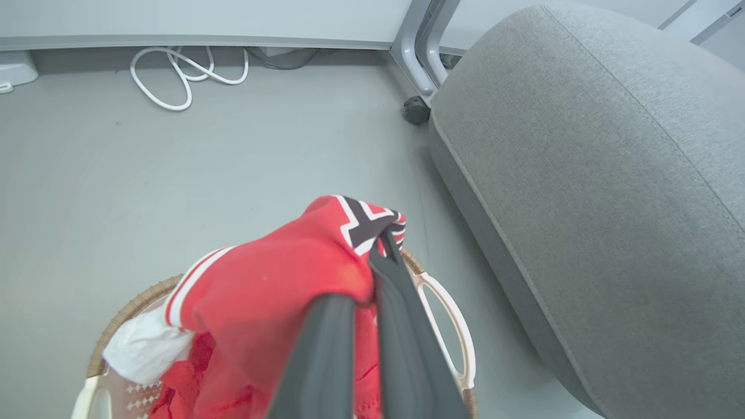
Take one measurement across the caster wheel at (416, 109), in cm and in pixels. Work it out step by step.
Physical span ≈ 6.3 cm
Edge pixels: (416, 96), (416, 125)
Apparent span = 125 − 96 = 29 px
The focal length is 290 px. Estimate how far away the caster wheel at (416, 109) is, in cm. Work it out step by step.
Depth = focal length × physical span / apparent span = 290 × 6.3 / 29 = 63.0 cm
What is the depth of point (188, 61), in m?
0.506
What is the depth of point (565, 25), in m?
0.337
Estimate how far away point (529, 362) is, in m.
0.471
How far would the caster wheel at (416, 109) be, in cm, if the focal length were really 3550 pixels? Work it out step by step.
Depth = focal length × physical span / apparent span = 3550 × 6.3 / 29 = 771.2 cm
